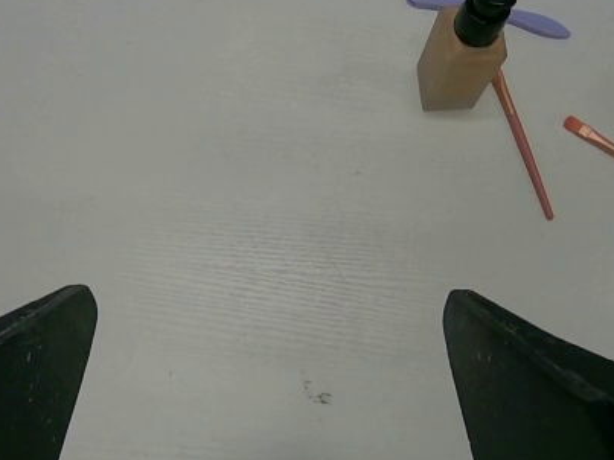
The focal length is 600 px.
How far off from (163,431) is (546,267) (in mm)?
231

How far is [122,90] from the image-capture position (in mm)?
360

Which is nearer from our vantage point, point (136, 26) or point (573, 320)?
point (573, 320)

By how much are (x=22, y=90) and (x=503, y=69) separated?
0.296 m

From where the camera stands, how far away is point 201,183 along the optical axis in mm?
347

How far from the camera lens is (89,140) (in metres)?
0.352

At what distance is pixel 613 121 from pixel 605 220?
6.3cm

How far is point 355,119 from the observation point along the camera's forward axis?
14.11 inches

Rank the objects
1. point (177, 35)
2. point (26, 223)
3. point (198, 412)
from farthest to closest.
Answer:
1. point (177, 35)
2. point (26, 223)
3. point (198, 412)

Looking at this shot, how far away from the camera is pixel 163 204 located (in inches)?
13.54

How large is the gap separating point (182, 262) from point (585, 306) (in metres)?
0.228

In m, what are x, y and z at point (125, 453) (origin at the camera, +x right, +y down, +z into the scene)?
(-0.097, 0.119, 0.313)

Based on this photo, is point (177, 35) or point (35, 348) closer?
point (35, 348)

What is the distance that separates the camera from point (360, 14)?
375 mm

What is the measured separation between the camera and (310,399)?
321 millimetres

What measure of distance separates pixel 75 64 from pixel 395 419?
0.283m

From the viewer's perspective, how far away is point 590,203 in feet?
1.146

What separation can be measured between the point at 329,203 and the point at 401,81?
8.9 cm

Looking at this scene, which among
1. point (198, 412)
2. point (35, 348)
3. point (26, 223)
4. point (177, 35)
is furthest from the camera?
point (177, 35)

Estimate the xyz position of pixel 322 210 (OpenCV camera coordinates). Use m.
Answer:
(0.009, -0.011, 0.345)

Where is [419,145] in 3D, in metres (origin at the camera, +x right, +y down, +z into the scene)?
(0.067, -0.050, 0.355)

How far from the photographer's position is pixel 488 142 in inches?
14.05

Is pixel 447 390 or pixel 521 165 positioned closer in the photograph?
pixel 447 390
